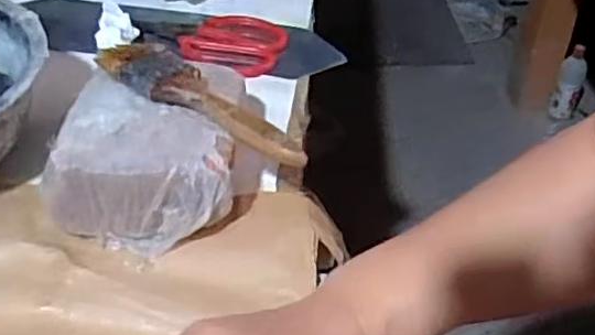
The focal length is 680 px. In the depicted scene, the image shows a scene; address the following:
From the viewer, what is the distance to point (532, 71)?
1.72m

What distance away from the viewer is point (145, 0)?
74.7 centimetres

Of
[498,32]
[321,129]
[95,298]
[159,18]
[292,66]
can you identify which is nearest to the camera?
[95,298]

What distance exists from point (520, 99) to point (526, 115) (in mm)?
69

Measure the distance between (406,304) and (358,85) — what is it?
1.54 meters

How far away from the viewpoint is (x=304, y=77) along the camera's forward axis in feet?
2.06

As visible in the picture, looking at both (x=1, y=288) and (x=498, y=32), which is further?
(x=498, y=32)

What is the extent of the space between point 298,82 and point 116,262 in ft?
0.82

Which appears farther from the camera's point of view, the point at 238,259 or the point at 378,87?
the point at 378,87

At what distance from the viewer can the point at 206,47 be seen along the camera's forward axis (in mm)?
659

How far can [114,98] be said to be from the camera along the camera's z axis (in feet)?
1.62

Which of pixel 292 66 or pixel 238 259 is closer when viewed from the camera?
pixel 238 259

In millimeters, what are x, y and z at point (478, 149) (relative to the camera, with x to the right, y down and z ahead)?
(519, -52, 1920)

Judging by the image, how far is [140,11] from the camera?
2.411 feet

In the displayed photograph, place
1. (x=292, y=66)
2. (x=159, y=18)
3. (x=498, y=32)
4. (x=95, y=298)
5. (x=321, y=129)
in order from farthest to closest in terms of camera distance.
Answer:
(x=498, y=32)
(x=321, y=129)
(x=159, y=18)
(x=292, y=66)
(x=95, y=298)

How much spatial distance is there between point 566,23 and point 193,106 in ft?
4.50

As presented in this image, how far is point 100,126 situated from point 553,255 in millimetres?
298

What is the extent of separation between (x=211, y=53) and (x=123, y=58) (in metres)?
0.16

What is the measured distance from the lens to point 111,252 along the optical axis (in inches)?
18.19

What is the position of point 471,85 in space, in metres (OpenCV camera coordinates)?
(0.507, -0.240, 1.952)

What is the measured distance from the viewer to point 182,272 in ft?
1.46

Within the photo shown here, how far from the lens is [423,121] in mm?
1904

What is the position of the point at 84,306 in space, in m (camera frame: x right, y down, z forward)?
(-0.127, 0.083, 0.427)
